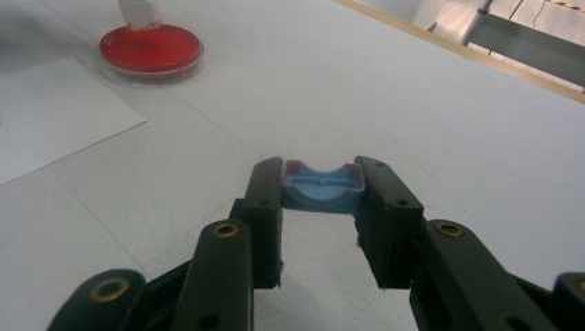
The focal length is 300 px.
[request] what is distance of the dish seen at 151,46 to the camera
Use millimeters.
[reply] 242 millimeters
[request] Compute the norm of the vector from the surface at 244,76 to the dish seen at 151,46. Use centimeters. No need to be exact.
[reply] 8 centimeters
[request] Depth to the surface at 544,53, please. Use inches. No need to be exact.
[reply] 51 inches
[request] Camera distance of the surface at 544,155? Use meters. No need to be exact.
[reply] 0.24 meters
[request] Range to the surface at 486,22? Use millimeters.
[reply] 1354 millimeters
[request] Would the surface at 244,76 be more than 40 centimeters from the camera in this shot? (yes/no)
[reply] no
